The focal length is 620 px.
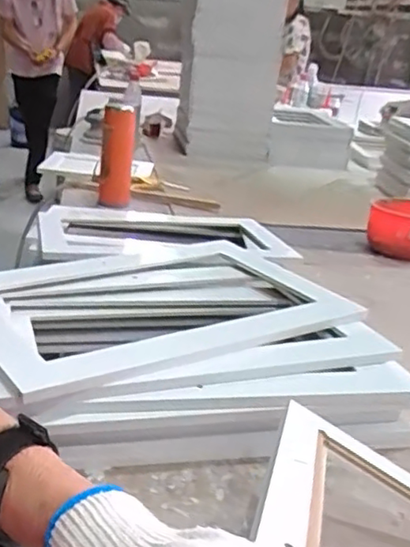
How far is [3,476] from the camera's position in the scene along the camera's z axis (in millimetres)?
291

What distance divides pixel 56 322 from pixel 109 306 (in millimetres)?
67

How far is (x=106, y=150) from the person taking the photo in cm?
138.3

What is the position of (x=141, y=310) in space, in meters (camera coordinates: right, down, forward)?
(-0.079, 0.046, 0.753)

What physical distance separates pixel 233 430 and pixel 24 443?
0.306m

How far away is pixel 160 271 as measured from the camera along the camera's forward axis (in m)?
0.814

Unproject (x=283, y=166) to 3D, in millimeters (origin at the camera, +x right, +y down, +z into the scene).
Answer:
(225, -311, 2005)

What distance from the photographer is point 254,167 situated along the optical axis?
2.026 metres

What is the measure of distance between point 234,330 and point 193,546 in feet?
1.351

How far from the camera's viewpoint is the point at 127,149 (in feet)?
4.399

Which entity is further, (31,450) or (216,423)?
(216,423)

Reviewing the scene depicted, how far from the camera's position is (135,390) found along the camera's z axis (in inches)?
21.49

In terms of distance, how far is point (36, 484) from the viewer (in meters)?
0.287

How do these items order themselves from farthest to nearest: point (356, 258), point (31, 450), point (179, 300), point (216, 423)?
1. point (356, 258)
2. point (179, 300)
3. point (216, 423)
4. point (31, 450)

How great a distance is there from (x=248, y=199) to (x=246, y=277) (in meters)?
0.887

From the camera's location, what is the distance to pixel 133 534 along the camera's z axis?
0.866 ft

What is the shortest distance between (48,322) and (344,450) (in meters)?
0.375

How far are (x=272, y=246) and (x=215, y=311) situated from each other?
0.389 m

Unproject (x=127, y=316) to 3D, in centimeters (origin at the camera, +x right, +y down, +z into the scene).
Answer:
(-9.6, 5.4, 75.3)

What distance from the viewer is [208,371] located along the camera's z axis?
0.592 metres

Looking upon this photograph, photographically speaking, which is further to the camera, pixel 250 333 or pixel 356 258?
pixel 356 258

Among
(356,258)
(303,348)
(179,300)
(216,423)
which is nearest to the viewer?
(216,423)

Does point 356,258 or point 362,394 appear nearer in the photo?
point 362,394
